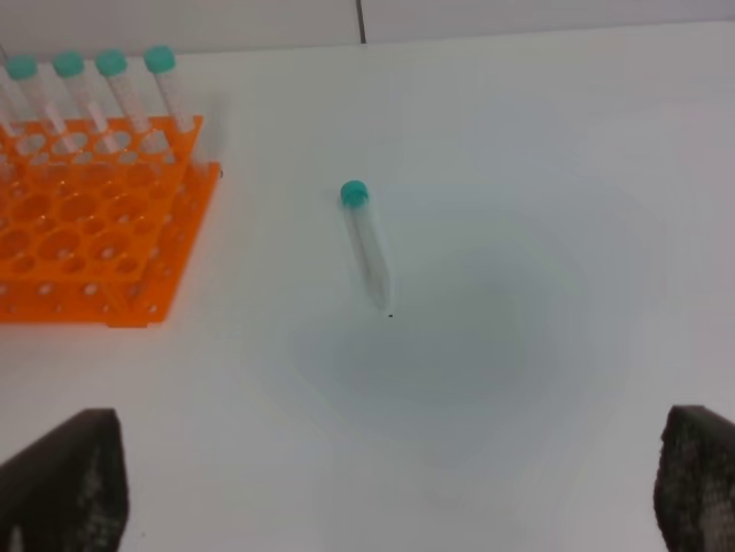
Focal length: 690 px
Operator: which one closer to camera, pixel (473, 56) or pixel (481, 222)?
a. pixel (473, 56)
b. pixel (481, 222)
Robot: b.
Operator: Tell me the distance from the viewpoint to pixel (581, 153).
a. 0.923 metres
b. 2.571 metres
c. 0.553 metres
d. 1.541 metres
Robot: c.
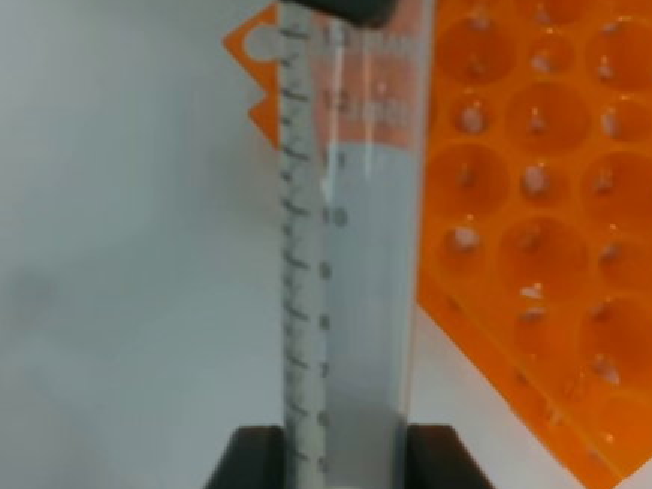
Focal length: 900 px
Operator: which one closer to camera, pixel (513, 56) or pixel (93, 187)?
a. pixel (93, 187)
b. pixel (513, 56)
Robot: b.
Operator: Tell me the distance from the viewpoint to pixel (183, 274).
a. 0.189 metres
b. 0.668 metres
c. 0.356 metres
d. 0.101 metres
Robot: c.
